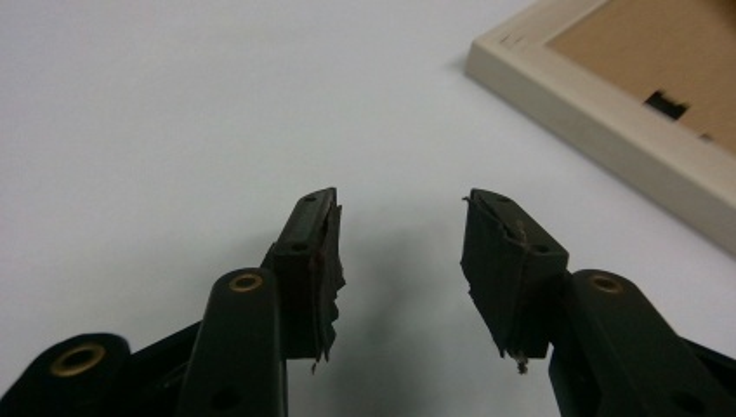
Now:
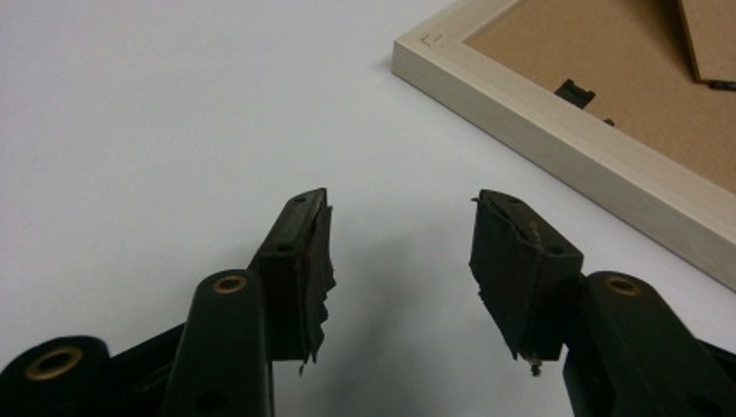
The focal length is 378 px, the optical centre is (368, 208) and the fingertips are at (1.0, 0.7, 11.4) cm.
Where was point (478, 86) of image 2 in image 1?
[558, 91]
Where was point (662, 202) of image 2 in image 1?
out of view
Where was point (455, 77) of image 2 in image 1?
[535, 81]
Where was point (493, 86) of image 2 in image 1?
[574, 92]
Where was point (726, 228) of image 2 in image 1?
out of view
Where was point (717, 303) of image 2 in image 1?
out of view
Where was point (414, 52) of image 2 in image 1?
[491, 54]
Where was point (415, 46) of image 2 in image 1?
[494, 47]
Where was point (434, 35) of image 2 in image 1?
[515, 37]
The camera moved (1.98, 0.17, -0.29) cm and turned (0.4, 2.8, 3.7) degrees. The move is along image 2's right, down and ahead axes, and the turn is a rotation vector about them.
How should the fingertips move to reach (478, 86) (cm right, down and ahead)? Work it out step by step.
Same point in image 1: (558, 91)
Lens distortion: small
Corrected for the turn = (558, 91) rotated by (-0.4, -2.8, -3.7) degrees = (527, 85)
Shift in x = 527 - 478 = 49 px
Pixels from centre = 527 - 368 = 159 px
Depth = (focal length * move right - pixels from centre * move ahead) / shift = (378 * 1.98 - 159 * (-0.29)) / 49 = (748.44 - (-46.11)) / 49 = 794.55 / 49 = 16.2 cm
Right of the camera = (x - centre x) * depth / focal length = (478 - 368) * 16.2 / 378 = 4.7 cm
Down from the camera = (y - centre y) * depth / focal length = (86 - 208) * 16.2 / 378 = -5.2 cm
From the fingertips = (right, down, depth) - fingertips = (4.7, -5.2, 16.2) - (1.0, 0.7, 11.4) = (3.7, -5.9, 4.8) cm
If I closed now, would that point be between the fingertips? no
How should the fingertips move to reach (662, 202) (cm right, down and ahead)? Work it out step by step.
Same point in image 1: out of view, so can't triangulate
Depth ≈ 14.3 cm
Right of the camera ≈ 11.3 cm
Down from the camera ≈ -0.2 cm
From the fingertips = (right, down, depth) - fingertips = (11.3, -0.2, 14.3) - (1.0, 0.7, 11.4) = (10.3, -0.9, 2.9) cm
If I closed now, would that point be between the fingertips? no
